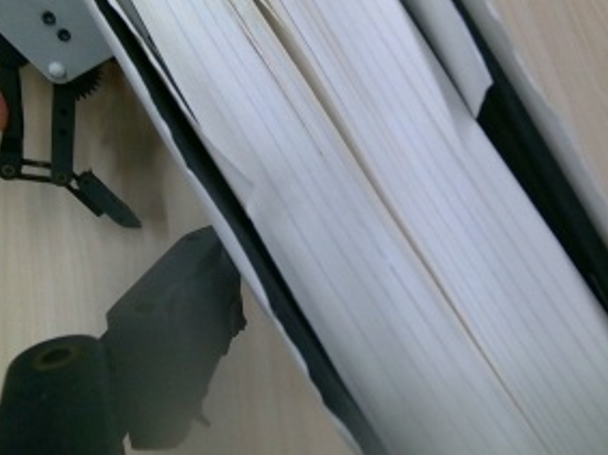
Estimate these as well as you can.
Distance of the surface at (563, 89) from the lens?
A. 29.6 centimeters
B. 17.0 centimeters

A

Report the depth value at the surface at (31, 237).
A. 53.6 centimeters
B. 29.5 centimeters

B

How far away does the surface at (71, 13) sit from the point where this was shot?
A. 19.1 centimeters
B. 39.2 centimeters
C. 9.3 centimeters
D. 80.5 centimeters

A

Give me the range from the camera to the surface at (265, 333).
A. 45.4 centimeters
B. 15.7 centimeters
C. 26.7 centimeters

C

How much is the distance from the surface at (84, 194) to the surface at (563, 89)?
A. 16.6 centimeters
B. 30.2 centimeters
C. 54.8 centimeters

B

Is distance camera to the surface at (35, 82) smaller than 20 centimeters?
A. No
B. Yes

A

